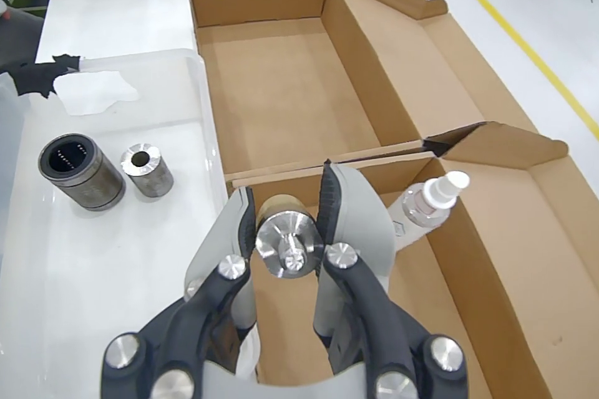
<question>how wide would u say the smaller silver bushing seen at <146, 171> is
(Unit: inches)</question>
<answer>1.4 in</answer>
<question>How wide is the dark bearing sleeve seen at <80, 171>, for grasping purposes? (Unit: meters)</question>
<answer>0.049 m</answer>
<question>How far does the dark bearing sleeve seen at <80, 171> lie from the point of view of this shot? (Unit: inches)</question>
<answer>10.2 in</answer>
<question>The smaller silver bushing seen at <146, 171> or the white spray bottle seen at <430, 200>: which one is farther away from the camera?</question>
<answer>the smaller silver bushing</answer>
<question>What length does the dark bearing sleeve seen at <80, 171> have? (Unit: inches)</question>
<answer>3.2 in</answer>
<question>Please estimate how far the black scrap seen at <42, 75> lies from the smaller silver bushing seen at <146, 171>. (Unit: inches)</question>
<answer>5.3 in</answer>
